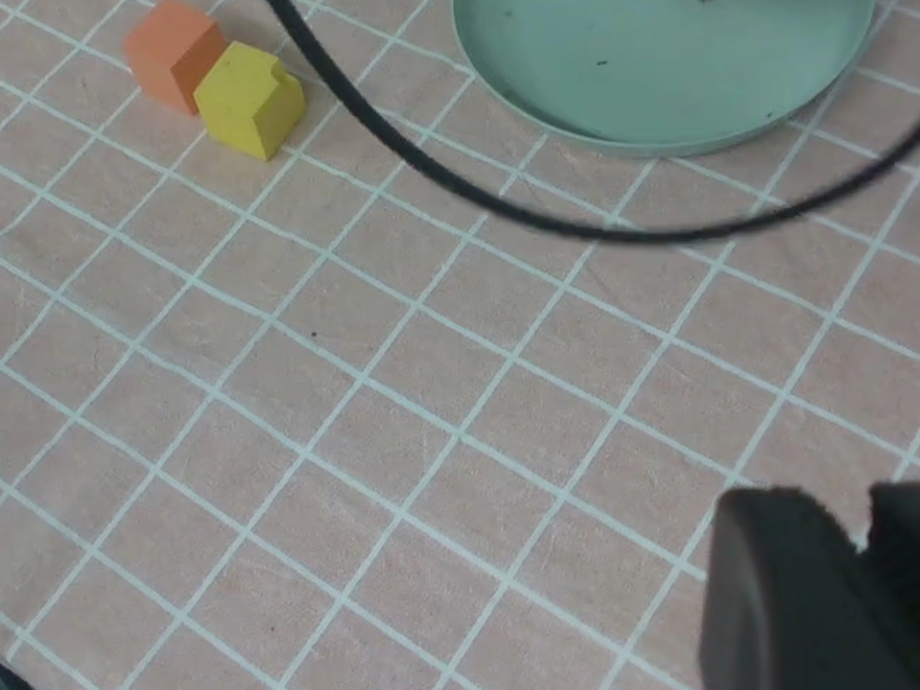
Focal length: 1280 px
The estimated depth of the orange cube at column 173, row 41 from the camera is 59.8 cm.
Width-wise, the orange cube at column 173, row 41 comes in at 4.2 cm.
